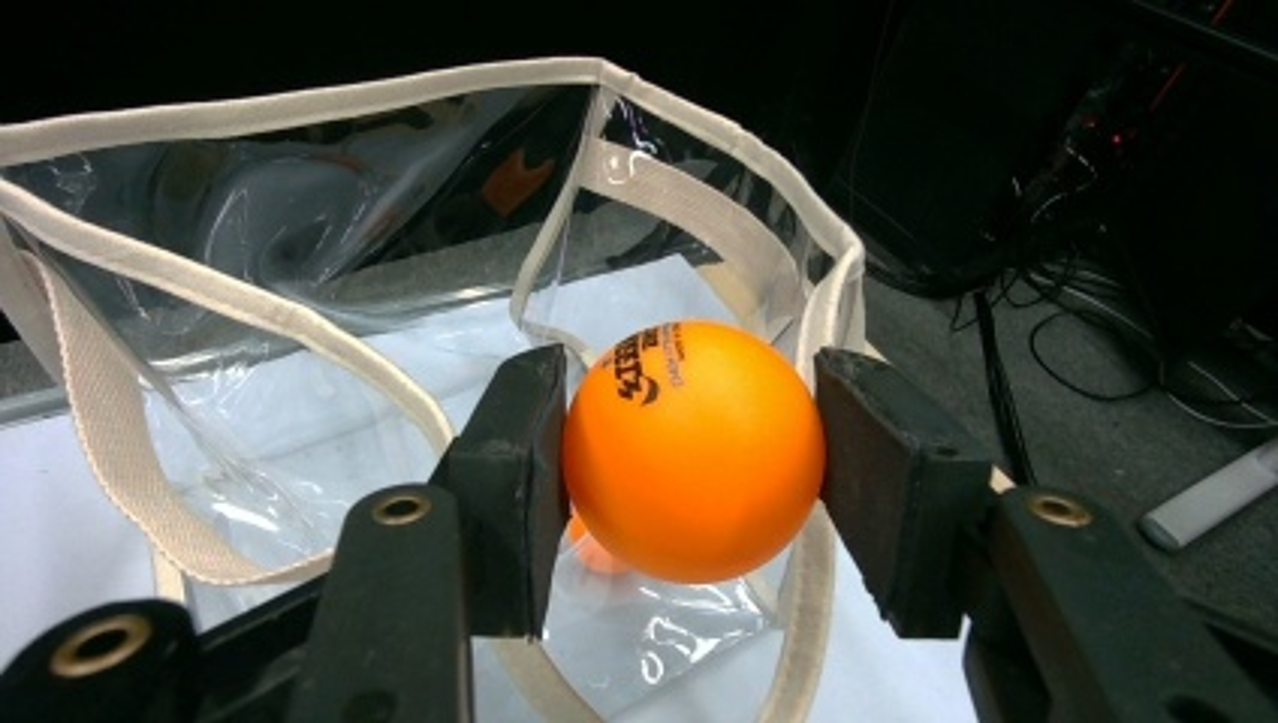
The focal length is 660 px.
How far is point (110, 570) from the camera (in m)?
0.300
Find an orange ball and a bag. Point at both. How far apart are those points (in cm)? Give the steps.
Orange ball: at (694, 438), depth ~ 8.7 cm
Bag: at (290, 257), depth ~ 26.4 cm
Gap across the image ~ 15.7 cm
Depth gap = 26.4 - 8.7 = 17.7 cm
Total distance = sqrt(gap across the image**2 + depth gap**2) = sqrt(15.7**2 + 17.7**2) = 23.7 cm
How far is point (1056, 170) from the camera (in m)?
1.551
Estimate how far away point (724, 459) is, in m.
0.086
